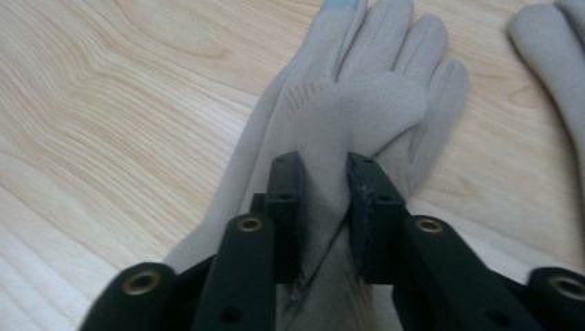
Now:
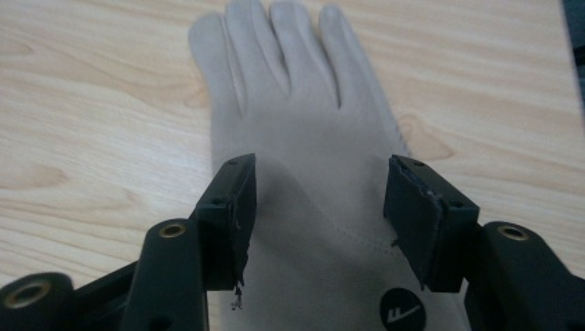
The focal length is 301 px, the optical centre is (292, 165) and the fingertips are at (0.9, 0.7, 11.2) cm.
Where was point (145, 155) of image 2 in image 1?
[475, 144]
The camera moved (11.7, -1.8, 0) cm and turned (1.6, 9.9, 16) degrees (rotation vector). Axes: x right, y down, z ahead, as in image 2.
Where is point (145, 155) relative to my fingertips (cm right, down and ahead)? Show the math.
Match in image 1: (475, 144)
Lens distortion: small
Without the rotation = (475, 144) rotated by (-1.6, -9.9, -16) degrees = (400, 115)
Shift in x = 400 - 145 = 255 px
Pixels from centre = 400 - 292 = 108 px
Depth = (focal length * move right - pixels from centre * move ahead) / shift = (301 * 11.7 - 108 * 0) / 255 = (3521.7 - 0) / 255 = 3521.7 / 255 = 13.8 cm
Right of the camera = (x - centre x) * depth / focal length = (145 - 292) * 13.8 / 301 = -6.7 cm
Down from the camera = (y - centre y) * depth / focal length = (155 - 165) * 13.8 / 301 = -0.5 cm
Offset = (right, down, depth) - fingertips = (-6.7, -0.5, 13.8) - (0.9, 0.7, 11.2) = (-7.6, -1.2, 2.6) cm
Between the fingers? no
